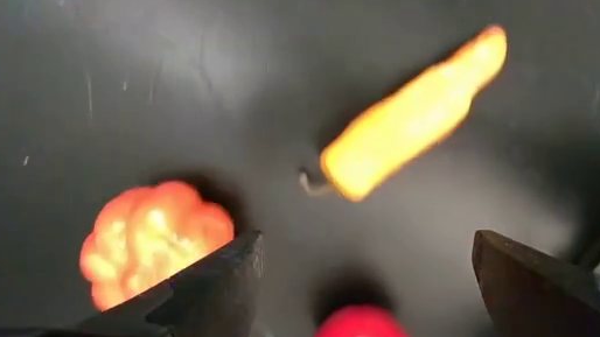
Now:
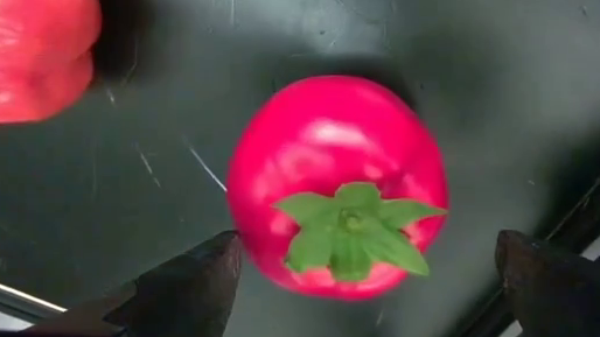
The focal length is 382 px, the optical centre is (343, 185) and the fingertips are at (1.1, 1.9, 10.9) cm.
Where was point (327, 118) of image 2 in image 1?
[361, 336]
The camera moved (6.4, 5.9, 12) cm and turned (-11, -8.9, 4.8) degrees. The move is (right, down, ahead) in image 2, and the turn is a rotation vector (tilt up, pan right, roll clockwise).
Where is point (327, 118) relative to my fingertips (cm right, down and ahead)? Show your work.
Same point in image 1: (361, 336)
Lens distortion: small
Without the rotation = (361, 336) rotated by (11, 8.9, -4.8) degrees = (428, 254)
Disparity in y = 254 - 118 = 136 px
Pixels from centre = 254 - 185 = 69 px
Depth = (focal length * move down - pixels from centre * move ahead) / disparity = (382 * 5.9 - 69 * 12) / 136 = (2253.8 - 828) / 136 = 1425.8 / 136 = 10.5 cm
Right of the camera = (x - centre x) * depth / focal length = (327 - 343) * 10.5 / 382 = -0.4 cm
Down from the camera = (y - centre y) * depth / focal length = (118 - 185) * 10.5 / 382 = -1.8 cm
Offset = (right, down, depth) - fingertips = (-0.4, -1.8, 10.5) - (1.1, 1.9, 10.9) = (-1.5, -3.7, -0.4) cm
Is that point where the fingertips would close? no
